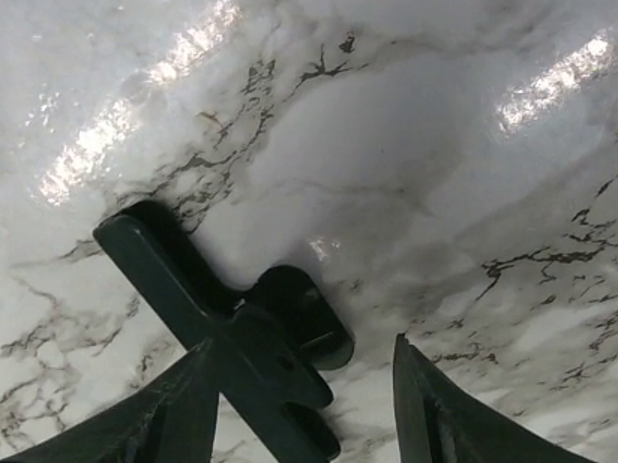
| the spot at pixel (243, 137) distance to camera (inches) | 5.7 |
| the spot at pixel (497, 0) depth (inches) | 4.9 |
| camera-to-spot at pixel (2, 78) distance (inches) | 5.9 |
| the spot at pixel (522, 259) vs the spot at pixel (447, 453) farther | spot at pixel (522, 259) |
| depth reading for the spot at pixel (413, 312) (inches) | 6.3 |
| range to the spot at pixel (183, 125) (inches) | 5.8 |
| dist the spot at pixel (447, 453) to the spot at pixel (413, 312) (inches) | 3.1 |
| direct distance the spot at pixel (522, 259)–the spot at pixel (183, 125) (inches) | 3.6 |
